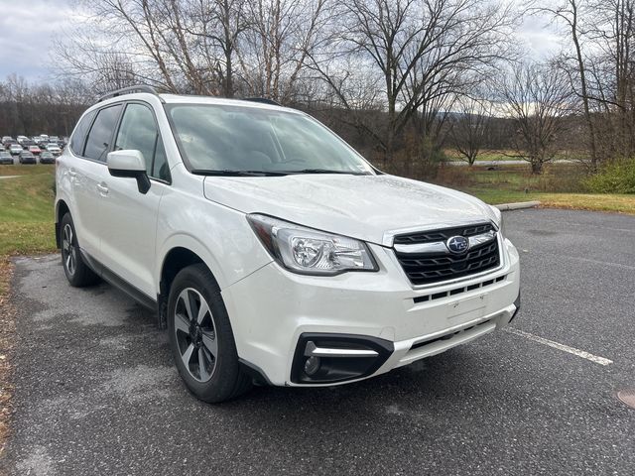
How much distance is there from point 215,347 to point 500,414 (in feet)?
5.47

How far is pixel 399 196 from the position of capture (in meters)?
2.79

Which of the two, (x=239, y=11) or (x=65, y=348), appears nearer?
(x=65, y=348)

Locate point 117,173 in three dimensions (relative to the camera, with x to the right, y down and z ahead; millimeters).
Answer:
(-1323, -430, 3094)

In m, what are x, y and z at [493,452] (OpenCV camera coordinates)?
(0.88, 1.07, 2.33)

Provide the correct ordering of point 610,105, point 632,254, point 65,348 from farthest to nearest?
1. point 610,105
2. point 632,254
3. point 65,348

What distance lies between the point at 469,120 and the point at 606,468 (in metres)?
46.8

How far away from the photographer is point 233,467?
2.22 m

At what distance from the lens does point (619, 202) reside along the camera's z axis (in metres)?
14.1

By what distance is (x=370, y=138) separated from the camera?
1017 inches

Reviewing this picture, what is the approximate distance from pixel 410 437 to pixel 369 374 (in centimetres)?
50

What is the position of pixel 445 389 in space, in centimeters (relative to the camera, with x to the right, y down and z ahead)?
(81, 96, 296)

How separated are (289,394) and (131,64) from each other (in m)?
14.8

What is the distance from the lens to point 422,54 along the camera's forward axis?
24797mm

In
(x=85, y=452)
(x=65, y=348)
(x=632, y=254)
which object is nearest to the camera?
(x=85, y=452)

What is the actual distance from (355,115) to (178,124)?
22401 mm

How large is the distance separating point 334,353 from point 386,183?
148 centimetres

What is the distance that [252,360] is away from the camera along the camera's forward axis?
2312mm

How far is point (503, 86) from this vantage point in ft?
129

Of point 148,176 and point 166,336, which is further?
point 166,336

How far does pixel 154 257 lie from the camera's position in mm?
3100

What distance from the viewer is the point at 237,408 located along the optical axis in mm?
2703

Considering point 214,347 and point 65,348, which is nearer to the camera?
point 214,347
